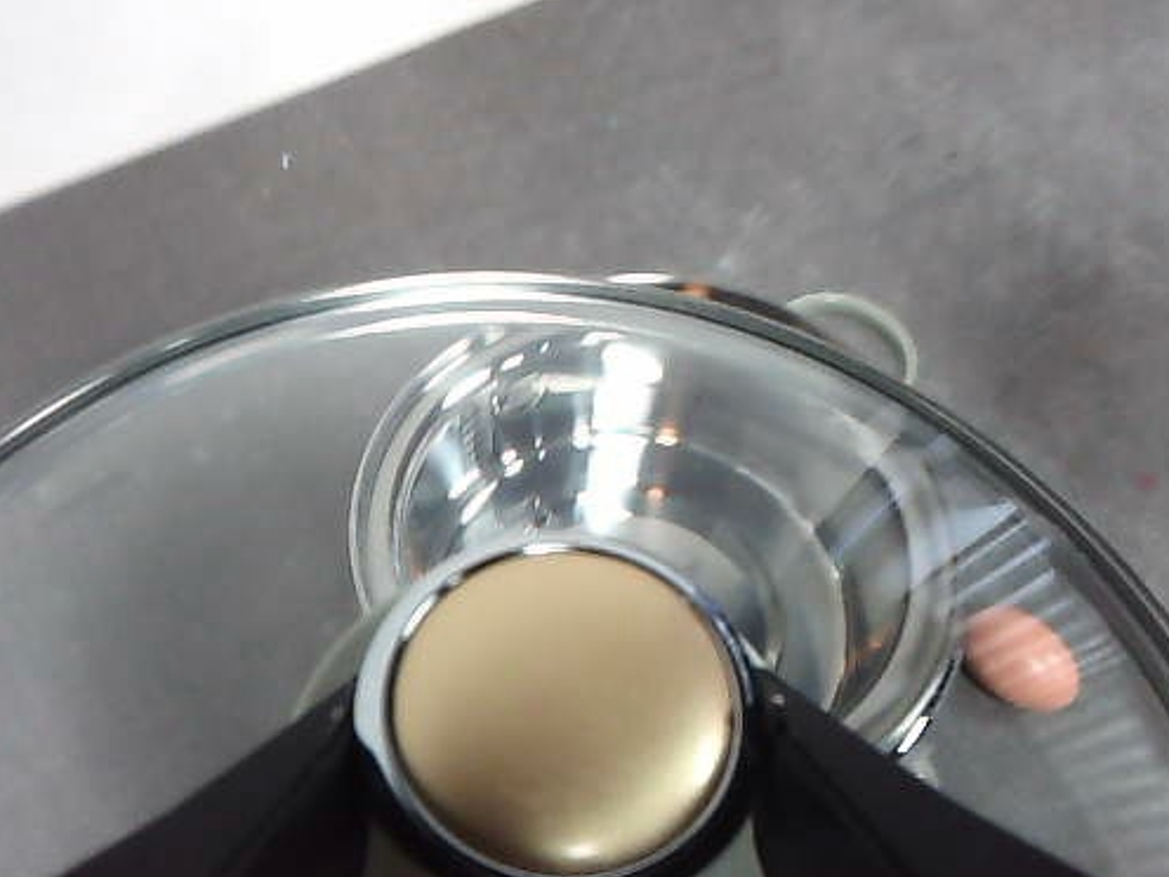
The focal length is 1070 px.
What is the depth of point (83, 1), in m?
0.60
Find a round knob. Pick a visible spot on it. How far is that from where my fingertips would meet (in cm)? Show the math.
Where the fingertips would meet: at (558, 708), depth ≈ 13.3 cm
Round knob: at (566, 703), depth ≈ 10.5 cm
Forward = object depth − fingertip depth = 10.5 − 13.3 = -2.8 cm
Right of the fingertips ≈ 0.1 cm
Down from the fingertips ≈ -0.6 cm
Straight-line distance = √(forward² + right² + down²) = √((-2.8)² + 0.1² + (-0.6)²) = 2.9 cm
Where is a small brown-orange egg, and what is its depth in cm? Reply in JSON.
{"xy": [1021, 656], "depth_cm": 49.6}
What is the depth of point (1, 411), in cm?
59.5
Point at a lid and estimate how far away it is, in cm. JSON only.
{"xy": [114, 602], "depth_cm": 53.4}
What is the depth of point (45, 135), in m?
0.65
